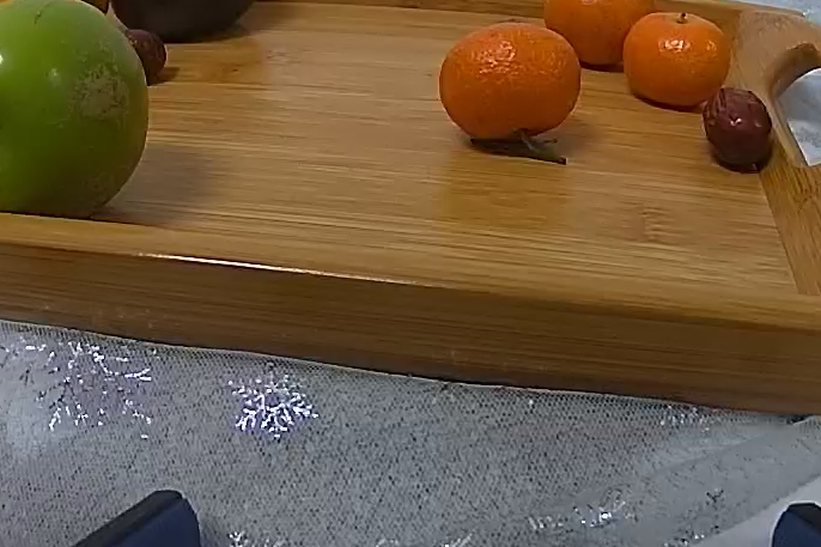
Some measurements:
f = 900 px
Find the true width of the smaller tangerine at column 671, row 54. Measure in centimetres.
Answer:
roughly 3.6 centimetres
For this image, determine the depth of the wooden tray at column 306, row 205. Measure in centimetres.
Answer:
roughly 22.7 centimetres
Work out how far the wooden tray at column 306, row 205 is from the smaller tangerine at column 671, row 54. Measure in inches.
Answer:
roughly 5.4 inches
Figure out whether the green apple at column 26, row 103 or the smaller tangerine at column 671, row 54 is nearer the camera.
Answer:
the green apple
